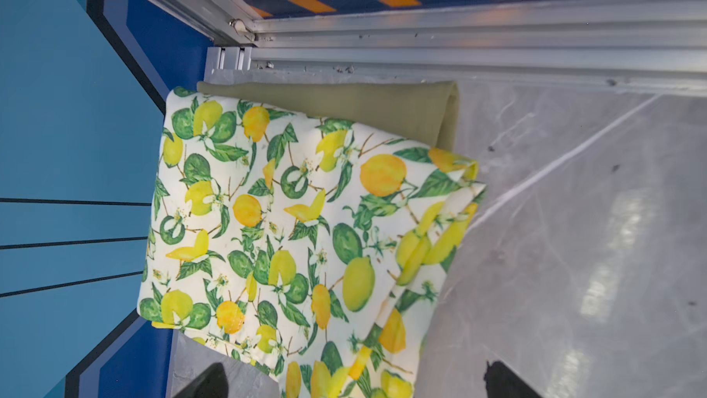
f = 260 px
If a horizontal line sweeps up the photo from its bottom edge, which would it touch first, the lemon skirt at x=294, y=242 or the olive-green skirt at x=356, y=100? the lemon skirt
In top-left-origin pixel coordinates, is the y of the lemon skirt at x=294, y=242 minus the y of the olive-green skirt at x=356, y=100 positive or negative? positive
